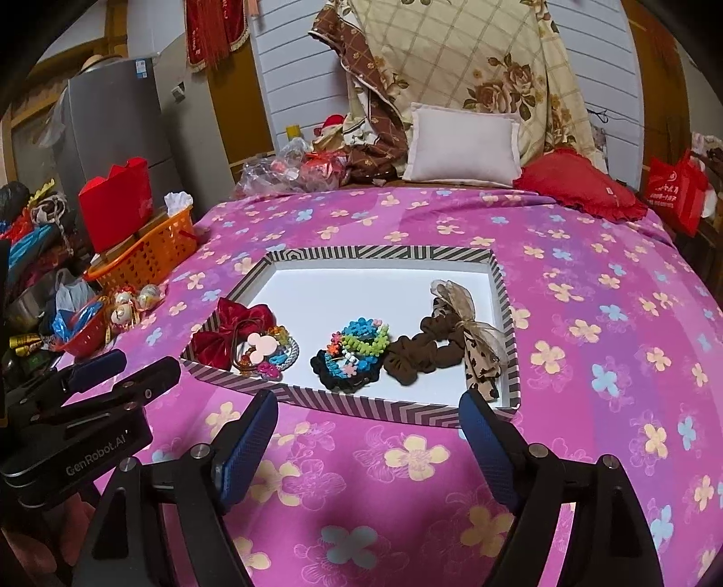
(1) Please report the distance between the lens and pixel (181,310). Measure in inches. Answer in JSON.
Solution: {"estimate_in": 15.9}
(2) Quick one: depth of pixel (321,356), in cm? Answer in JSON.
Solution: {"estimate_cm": 26.1}
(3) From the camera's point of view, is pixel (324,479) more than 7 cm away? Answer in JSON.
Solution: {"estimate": true}
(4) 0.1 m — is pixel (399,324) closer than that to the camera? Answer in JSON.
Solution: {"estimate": false}
